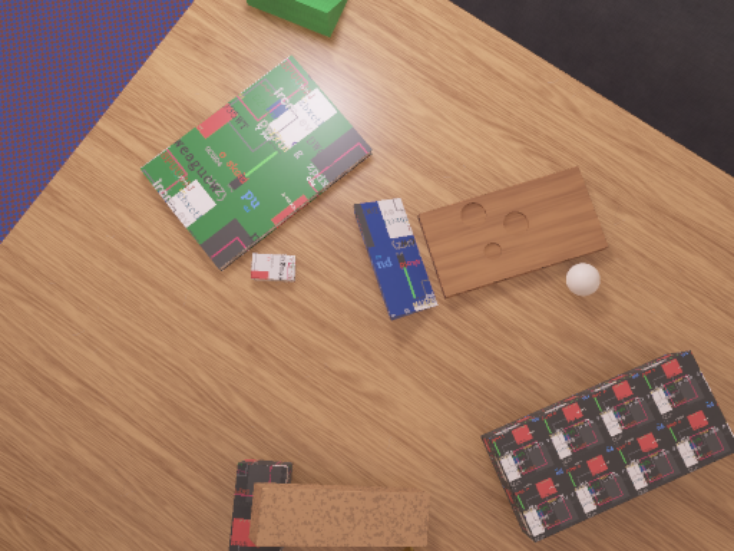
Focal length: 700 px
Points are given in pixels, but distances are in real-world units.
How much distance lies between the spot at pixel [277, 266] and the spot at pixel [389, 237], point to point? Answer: approx. 143 mm
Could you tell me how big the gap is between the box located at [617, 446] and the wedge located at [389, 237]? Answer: approx. 164 mm
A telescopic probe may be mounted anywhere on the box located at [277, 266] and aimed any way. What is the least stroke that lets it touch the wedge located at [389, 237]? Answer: approx. 87 mm
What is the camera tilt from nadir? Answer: approx. 10°
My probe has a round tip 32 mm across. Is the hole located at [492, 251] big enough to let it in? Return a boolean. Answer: false
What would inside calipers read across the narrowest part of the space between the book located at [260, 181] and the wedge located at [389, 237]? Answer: approx. 46 mm
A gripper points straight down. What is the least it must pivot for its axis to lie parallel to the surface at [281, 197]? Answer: approx. 90°
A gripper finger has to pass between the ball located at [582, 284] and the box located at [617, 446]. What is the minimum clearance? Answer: approx. 102 mm
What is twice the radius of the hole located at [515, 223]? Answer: approx. 31 mm
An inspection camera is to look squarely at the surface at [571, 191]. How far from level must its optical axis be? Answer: approx. 90°
